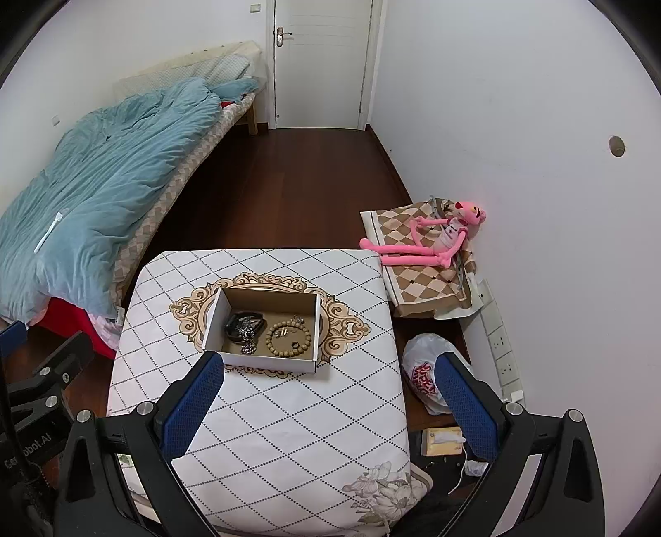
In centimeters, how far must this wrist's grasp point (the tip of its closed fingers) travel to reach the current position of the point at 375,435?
32.2

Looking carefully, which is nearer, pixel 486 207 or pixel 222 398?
pixel 222 398

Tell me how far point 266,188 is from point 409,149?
903 mm

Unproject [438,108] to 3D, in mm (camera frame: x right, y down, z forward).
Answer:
(502, -792, 892)

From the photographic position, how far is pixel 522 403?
1.624 ft

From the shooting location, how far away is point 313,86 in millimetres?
1783

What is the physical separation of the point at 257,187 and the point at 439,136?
1101mm

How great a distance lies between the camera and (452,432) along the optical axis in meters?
0.642

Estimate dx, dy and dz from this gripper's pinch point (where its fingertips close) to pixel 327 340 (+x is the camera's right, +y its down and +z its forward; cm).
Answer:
(-0.3, 7.2, 32.8)

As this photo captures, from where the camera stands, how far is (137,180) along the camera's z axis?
1.926ft

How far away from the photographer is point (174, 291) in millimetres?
494

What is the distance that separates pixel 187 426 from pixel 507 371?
81.5 centimetres

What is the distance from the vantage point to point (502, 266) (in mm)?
646

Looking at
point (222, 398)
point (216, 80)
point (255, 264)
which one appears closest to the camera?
point (222, 398)

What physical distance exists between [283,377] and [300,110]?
2358 mm

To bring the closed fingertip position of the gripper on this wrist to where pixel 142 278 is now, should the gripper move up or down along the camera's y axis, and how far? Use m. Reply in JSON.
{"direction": "up", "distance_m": 0.043}

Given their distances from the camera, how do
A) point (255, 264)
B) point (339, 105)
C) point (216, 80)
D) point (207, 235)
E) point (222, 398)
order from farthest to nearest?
point (339, 105), point (216, 80), point (207, 235), point (255, 264), point (222, 398)

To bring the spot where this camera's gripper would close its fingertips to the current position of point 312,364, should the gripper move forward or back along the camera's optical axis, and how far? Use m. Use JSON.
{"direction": "forward", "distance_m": 0.242}

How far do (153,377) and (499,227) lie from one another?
3.189 feet

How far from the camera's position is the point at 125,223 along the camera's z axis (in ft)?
1.745

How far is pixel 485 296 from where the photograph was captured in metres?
0.736

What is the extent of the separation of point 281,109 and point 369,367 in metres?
2.372

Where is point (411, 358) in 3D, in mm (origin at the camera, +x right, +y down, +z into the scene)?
(275, 259, 790)

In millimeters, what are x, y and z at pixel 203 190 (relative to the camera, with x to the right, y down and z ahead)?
(-824, -598, 1467)

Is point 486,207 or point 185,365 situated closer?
point 185,365

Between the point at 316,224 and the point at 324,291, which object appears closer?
the point at 324,291

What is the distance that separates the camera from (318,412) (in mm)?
378
